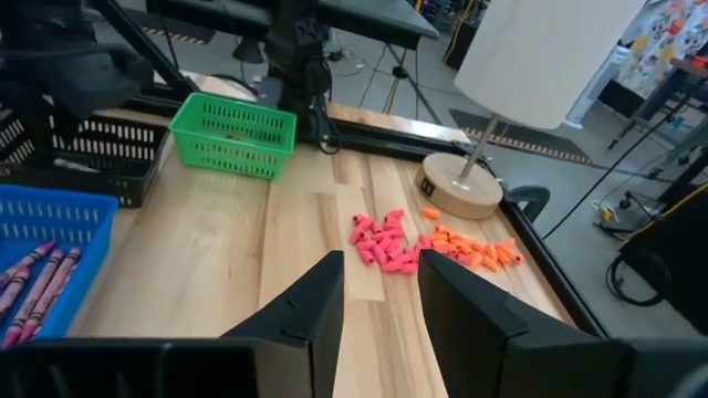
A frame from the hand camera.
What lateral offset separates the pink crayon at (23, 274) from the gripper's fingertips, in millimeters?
283 mm to the left.
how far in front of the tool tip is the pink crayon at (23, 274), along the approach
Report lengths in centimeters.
Roughly 16 cm.
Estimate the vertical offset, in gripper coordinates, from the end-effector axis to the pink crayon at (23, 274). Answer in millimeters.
105 mm down.
